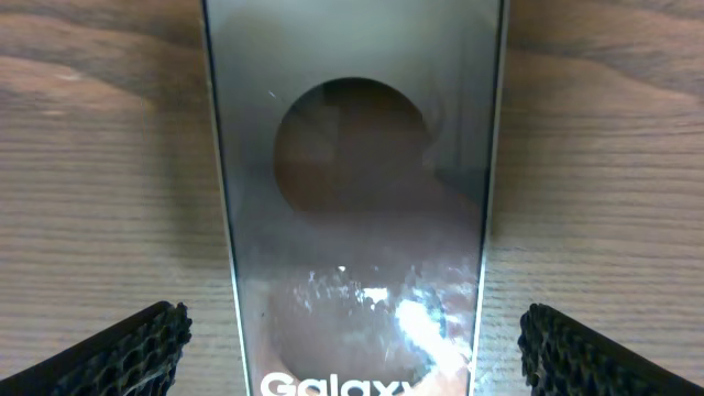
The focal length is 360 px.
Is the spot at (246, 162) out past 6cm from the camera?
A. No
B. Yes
B. Yes
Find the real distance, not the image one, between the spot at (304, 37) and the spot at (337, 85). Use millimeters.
14mm.
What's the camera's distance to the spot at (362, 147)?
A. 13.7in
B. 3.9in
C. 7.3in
B. 3.9in
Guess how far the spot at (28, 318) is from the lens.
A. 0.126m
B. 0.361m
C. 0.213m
A. 0.126m
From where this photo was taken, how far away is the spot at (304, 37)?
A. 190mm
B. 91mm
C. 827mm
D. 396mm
B. 91mm
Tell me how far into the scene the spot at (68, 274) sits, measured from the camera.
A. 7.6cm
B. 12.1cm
B. 12.1cm
